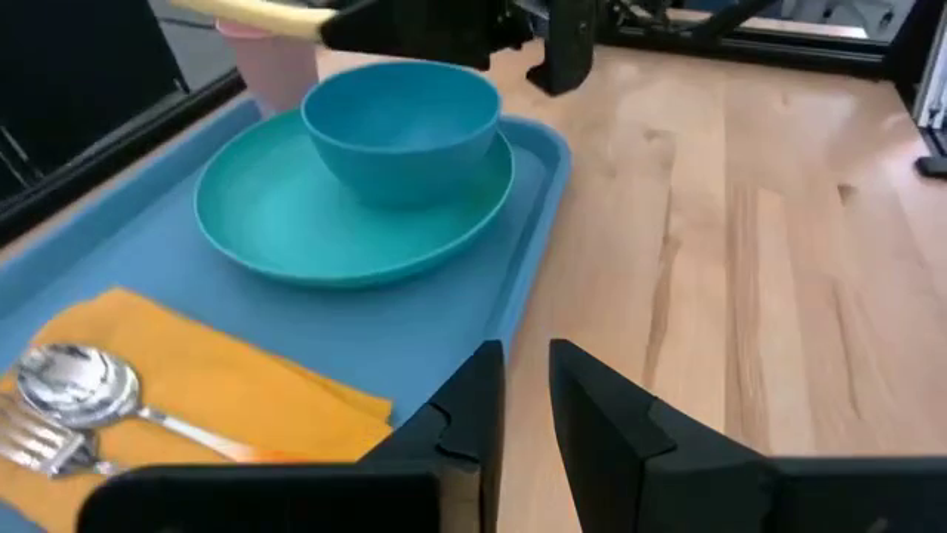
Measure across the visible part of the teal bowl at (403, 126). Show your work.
True size ≈ 12.6 cm
Edge pixels: (308, 133), (496, 133)
Apparent size = 496 - 308 = 188 px
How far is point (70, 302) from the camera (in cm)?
32.1
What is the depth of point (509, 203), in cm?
40.3
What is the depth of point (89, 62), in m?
2.070
